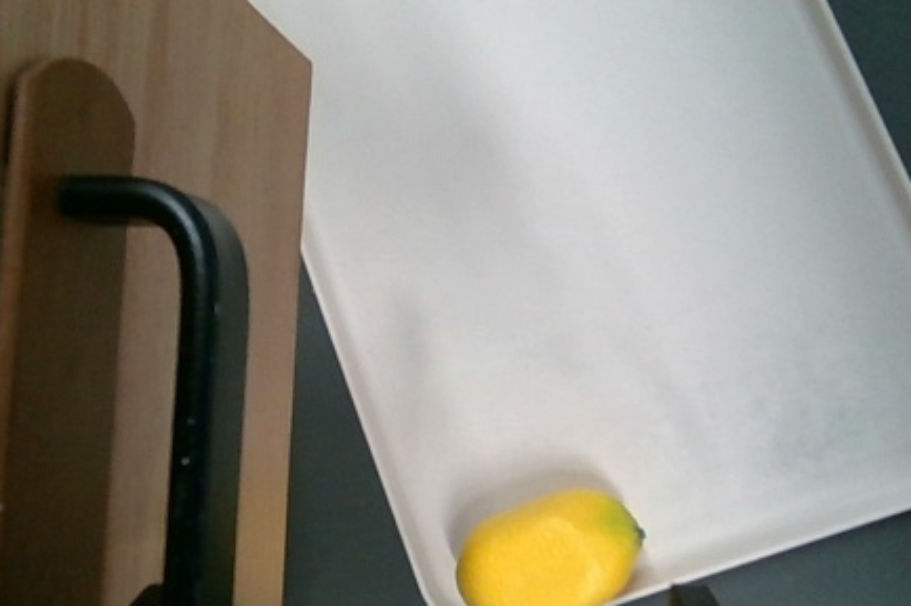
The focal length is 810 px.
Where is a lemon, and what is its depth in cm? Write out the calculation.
Location: (550, 560)
Edge pixels: (461, 594), (636, 526)
Size in the image = √((636 - 461)² + (594 - 526)²) = 188 px
True size ≈ 8.1 cm
Distance from the camera = focal length × true size / size in the image = 810 × 8.1 / 188 = 34.9 cm
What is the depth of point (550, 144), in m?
0.39
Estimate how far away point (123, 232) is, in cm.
15.8
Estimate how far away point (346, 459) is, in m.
0.41
